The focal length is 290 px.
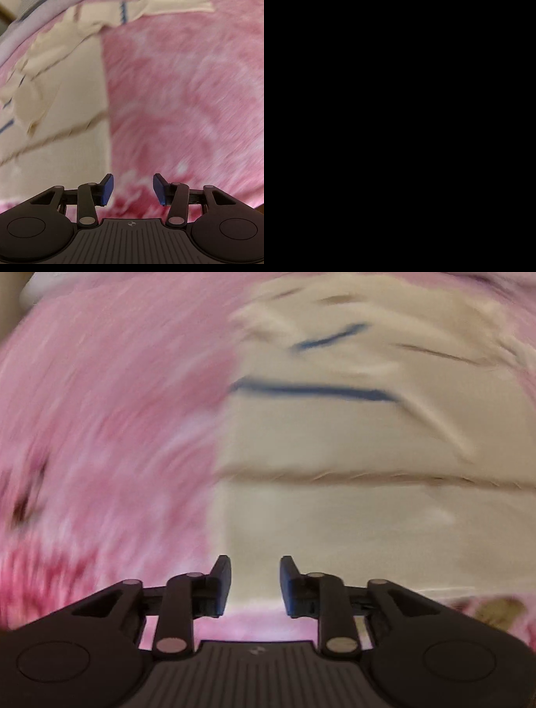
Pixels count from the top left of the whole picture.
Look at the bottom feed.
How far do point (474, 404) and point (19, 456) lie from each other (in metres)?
0.653

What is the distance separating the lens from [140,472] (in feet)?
0.961

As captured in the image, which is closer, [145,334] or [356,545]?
[356,545]

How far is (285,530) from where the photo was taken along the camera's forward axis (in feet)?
0.823

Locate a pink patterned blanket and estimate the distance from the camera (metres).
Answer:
(86,418), 0.346 metres

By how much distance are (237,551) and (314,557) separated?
66mm

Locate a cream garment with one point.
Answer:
(399,476)

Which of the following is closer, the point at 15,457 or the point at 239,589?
the point at 239,589

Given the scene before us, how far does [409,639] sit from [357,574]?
17.4 cm

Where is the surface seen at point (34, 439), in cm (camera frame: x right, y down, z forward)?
(-35.4, -8.0, 34.0)

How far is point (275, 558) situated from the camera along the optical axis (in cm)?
23.9

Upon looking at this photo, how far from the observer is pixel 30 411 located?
377 mm

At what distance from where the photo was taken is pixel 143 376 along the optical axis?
37.7 cm

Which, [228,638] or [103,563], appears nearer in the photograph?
[228,638]

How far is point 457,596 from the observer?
207 millimetres

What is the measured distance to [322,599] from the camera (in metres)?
0.086

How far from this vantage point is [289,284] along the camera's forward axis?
1.581 feet

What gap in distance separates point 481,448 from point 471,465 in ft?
0.117

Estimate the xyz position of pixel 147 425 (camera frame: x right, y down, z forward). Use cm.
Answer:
(-14.4, -7.8, 32.6)
